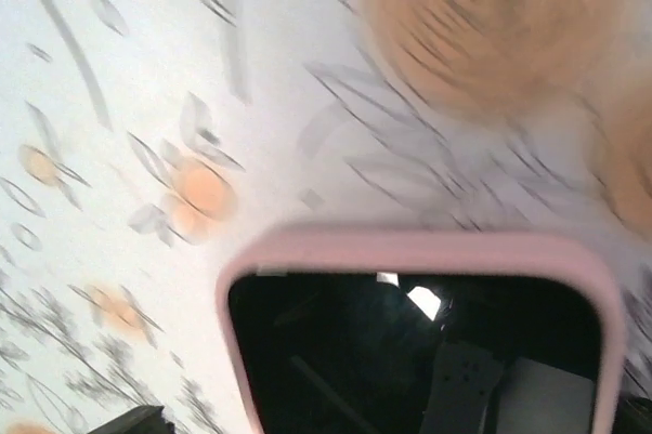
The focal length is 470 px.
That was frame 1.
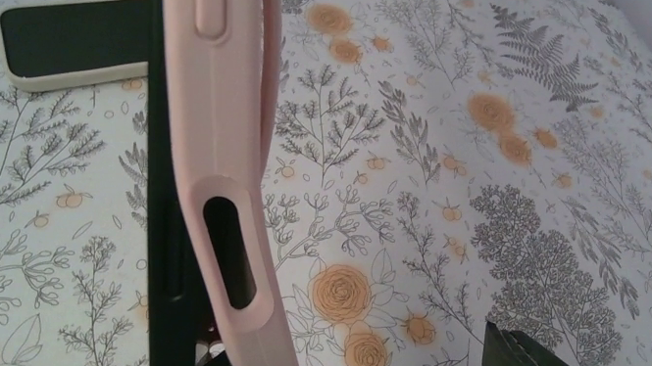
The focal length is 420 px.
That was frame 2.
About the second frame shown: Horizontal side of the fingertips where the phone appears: left
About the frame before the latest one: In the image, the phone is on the right.
